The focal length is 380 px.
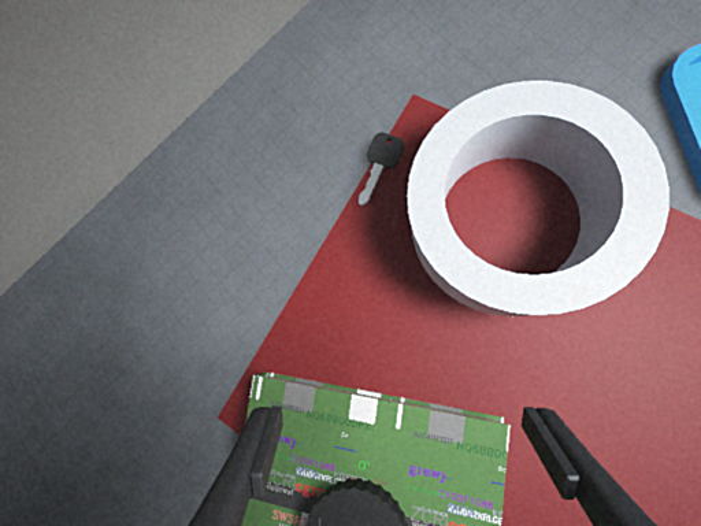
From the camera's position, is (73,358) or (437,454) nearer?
(437,454)

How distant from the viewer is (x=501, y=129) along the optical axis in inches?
7.52

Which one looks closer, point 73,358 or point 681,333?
point 681,333

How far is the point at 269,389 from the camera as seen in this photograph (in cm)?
21.4

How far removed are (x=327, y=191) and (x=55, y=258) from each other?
20.8cm

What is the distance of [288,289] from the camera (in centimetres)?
24.1

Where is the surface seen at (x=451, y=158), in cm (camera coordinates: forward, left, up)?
(18.3, -4.8, 5.0)

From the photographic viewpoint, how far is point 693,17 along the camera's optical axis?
0.219m

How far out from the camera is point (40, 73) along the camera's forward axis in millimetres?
1532

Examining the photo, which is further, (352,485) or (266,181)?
(266,181)

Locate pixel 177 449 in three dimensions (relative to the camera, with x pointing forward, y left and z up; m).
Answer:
(0.238, 0.108, -0.116)

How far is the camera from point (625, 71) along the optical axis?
0.222 meters

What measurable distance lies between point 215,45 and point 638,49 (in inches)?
58.78

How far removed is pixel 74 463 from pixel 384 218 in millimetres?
257

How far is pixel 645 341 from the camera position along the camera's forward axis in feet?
0.647

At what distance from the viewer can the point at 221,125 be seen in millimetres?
269

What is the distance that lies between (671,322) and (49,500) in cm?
38.6

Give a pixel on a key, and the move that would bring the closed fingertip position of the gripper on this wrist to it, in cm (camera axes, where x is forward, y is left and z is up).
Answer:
(381,160), offset (14.4, -0.7, 10.0)
